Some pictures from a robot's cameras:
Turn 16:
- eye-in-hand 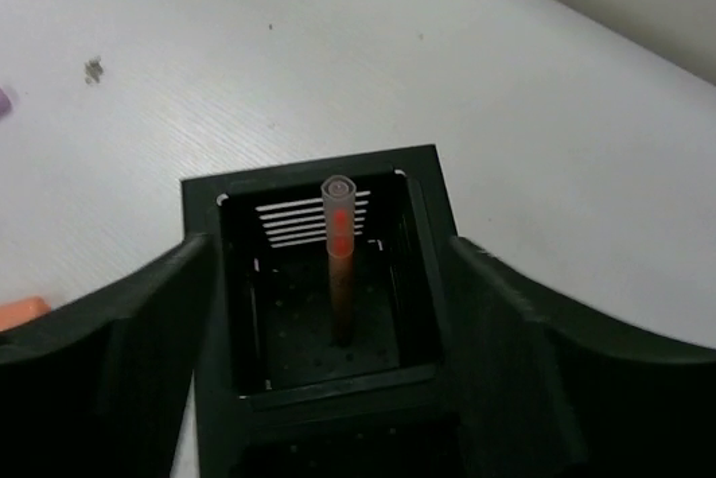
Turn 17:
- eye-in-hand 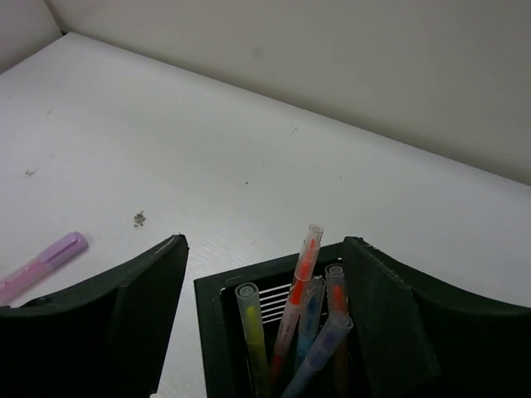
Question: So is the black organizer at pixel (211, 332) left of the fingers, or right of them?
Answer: left

